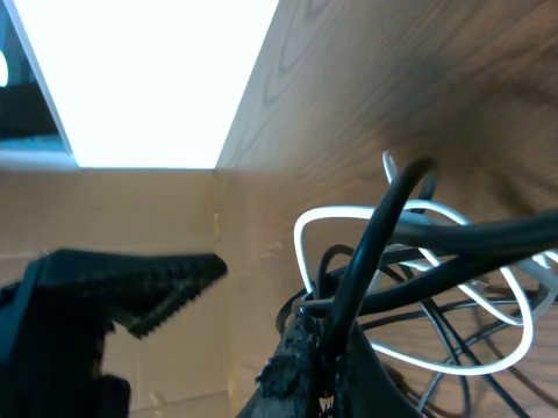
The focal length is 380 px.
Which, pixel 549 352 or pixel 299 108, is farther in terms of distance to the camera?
pixel 299 108

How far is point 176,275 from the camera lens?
0.20m

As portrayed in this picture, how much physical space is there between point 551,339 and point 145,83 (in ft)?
2.44

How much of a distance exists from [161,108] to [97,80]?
0.438 feet

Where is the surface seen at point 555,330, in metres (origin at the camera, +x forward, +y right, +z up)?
(0.184, 0.144, -0.064)

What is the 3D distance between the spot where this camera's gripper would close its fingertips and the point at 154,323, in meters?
0.15

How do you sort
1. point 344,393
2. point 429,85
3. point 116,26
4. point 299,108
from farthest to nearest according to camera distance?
point 116,26 > point 299,108 > point 429,85 > point 344,393

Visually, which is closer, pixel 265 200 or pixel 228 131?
pixel 265 200

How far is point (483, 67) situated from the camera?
222 millimetres

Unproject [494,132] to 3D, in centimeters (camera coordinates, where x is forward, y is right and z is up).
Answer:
(21.5, 13.0, 4.6)

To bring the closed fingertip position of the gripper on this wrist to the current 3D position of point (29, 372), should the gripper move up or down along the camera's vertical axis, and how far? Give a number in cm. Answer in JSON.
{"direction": "down", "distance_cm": 3.3}

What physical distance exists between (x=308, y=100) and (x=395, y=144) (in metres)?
0.20

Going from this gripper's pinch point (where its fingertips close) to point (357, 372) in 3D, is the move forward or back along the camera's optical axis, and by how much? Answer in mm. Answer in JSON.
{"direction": "back", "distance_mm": 28}

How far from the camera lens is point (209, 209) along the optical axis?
1.10 metres

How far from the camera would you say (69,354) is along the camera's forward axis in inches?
7.26

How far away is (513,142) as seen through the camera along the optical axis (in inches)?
8.02

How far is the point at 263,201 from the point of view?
2.196 feet

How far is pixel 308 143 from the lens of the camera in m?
0.48

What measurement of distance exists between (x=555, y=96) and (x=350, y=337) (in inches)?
7.17

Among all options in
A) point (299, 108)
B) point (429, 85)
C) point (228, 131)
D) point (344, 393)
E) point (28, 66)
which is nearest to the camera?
point (344, 393)

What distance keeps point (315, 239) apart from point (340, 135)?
0.444 feet

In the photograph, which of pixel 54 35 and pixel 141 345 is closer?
pixel 54 35

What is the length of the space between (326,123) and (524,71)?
0.25 metres

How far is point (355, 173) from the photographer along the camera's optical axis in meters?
0.37

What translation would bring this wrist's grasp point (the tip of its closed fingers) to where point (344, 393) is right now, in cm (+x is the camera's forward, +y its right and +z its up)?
(-3.4, 0.2, 0.4)

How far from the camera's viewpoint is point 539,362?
0.19 metres

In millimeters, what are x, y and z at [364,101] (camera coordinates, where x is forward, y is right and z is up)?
(351, 81, 102)
